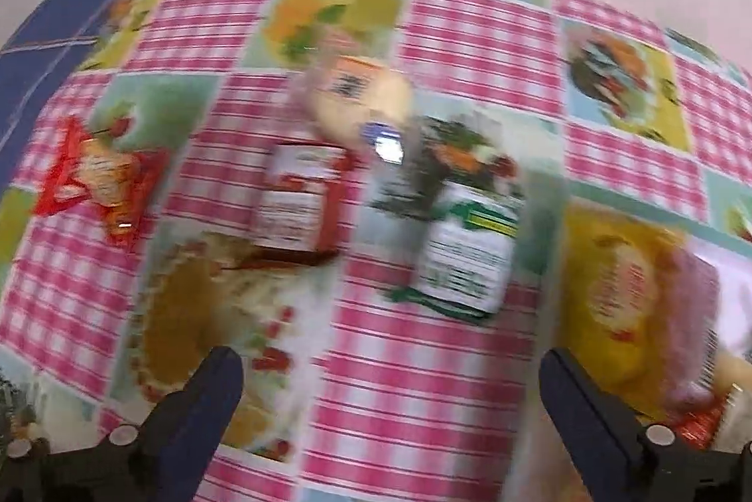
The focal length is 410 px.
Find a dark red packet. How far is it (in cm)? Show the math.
Location: (298, 203)
Endpoints: (260, 193), (344, 209)
Apparent size = √((344 − 260)² + (209 − 193)²) = 86 px
Actual size ≈ 4.5 cm
Distance from the camera = focal length × actual size ÷ apparent size = 410 × 4.5 ÷ 86 = 21.5 cm
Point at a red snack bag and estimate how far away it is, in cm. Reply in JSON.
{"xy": [95, 180], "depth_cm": 18.5}
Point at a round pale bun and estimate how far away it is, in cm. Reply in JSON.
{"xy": [357, 93], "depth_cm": 20.7}
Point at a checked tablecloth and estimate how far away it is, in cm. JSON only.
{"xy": [410, 382], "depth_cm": 19.1}
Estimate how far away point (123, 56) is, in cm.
28.7
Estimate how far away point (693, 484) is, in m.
0.051
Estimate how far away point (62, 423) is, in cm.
17.0
